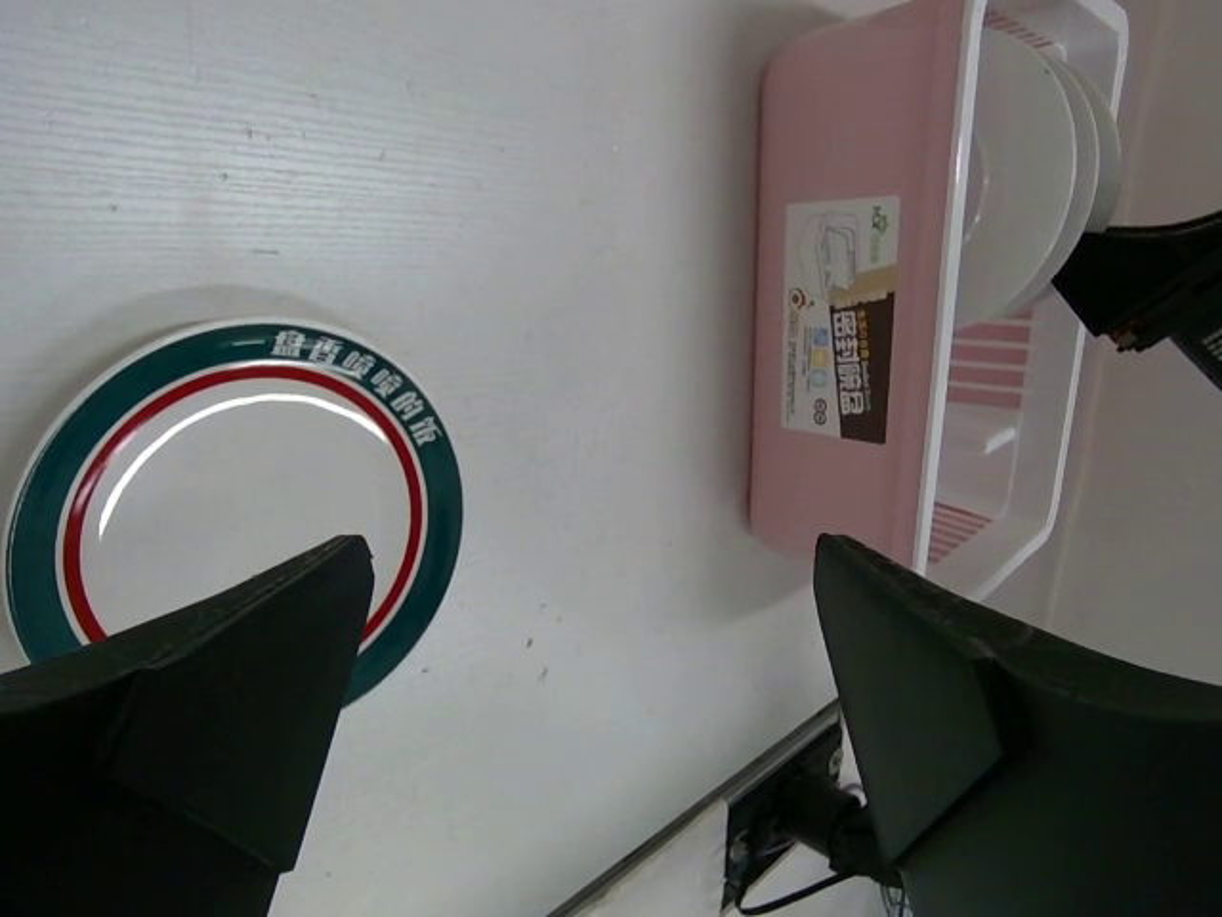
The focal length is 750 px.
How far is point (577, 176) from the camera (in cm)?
40.0
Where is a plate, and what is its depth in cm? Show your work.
Location: (239, 444)
Endpoints: (27, 473), (461, 528)
Size in pixels = sqrt((461 - 27)**2 + (528 - 473)**2) = 437 px
True size ~ 17.3 cm
Depth = focal length * true size / size in pixels = 750 * 17.3 / 437 = 29.7 cm
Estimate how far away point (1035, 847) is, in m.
0.072
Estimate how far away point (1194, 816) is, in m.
0.055
